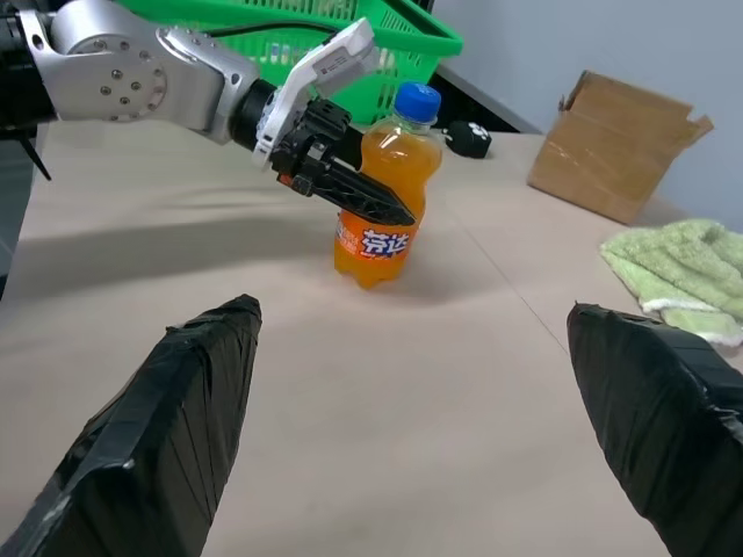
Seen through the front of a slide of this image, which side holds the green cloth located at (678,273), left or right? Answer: Right.
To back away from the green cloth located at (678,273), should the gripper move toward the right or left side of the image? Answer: Left.
